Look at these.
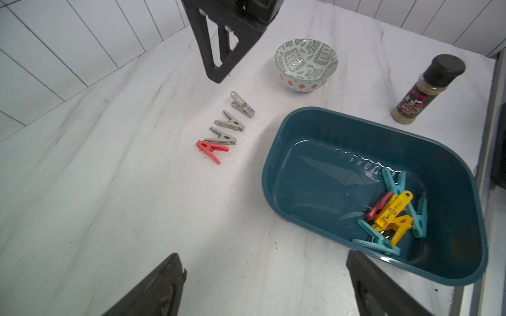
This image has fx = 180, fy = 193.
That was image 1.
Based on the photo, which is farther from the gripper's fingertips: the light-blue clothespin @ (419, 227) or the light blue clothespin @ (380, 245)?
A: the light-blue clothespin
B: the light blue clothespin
A
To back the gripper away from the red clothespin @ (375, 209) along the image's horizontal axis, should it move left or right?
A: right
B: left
B
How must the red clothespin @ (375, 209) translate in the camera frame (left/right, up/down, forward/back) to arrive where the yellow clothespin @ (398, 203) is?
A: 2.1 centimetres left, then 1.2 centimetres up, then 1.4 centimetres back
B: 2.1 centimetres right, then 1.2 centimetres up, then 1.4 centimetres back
B
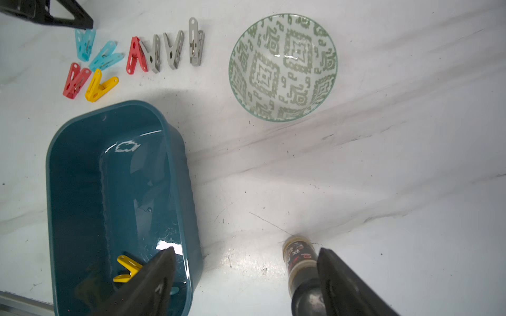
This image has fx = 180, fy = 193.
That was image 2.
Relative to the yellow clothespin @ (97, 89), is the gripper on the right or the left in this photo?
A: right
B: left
A
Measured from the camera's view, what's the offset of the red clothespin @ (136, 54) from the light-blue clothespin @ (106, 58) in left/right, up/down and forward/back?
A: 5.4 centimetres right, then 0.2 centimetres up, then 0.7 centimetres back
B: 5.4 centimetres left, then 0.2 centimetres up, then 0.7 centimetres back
A
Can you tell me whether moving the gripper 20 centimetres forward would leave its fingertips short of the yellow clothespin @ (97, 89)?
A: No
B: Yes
B
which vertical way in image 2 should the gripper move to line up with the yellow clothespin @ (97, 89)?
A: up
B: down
A
